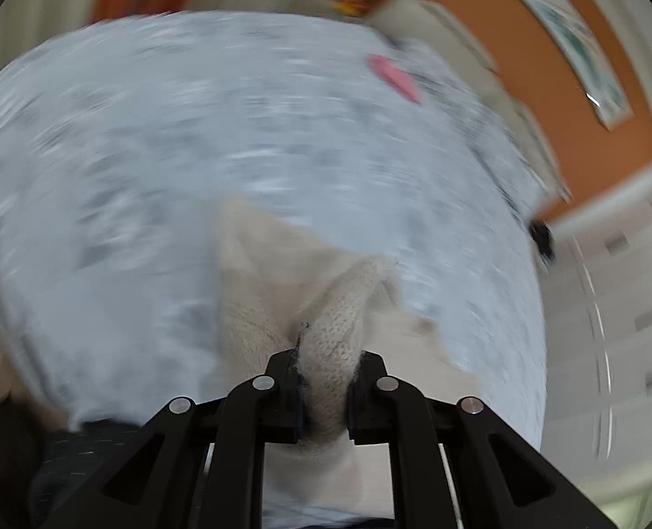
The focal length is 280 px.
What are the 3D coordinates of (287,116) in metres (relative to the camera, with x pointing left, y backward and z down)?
(0.060, -0.381, -0.227)

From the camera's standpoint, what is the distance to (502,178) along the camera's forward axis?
1254 mm

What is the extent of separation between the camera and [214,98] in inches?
11.96

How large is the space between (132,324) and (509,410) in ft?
2.531

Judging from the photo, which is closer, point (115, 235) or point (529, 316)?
point (115, 235)

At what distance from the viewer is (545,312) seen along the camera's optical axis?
1.644 meters

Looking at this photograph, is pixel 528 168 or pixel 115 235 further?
pixel 528 168

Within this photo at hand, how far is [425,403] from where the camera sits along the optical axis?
0.065 meters

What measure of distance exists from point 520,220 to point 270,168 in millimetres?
1597

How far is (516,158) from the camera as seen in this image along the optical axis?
1270 mm

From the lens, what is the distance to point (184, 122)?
0.265 m

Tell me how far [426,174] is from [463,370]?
0.464 meters

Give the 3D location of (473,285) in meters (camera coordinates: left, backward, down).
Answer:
(-0.338, -0.571, 0.049)

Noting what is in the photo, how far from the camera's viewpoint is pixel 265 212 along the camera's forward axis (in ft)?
0.927

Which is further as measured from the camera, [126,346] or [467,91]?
[467,91]

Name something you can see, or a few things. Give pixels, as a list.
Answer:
- sweater (332, 325)

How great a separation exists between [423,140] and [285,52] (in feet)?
1.590

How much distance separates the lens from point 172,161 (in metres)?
0.241
